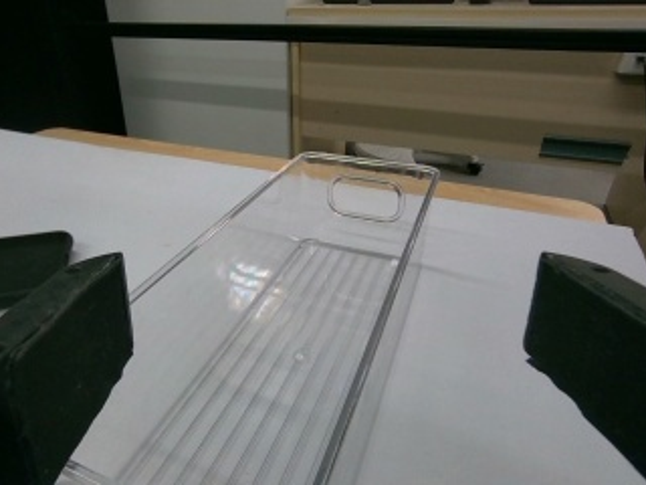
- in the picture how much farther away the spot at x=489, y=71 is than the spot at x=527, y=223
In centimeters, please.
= 91.3
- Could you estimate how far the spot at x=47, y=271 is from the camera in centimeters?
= 30.5
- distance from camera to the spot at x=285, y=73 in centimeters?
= 149.1
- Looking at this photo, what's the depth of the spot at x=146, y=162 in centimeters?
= 50.9
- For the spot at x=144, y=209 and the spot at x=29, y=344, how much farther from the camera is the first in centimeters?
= 34.6
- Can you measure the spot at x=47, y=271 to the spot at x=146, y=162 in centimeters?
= 23.6
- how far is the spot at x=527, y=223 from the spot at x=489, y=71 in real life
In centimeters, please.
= 107.4
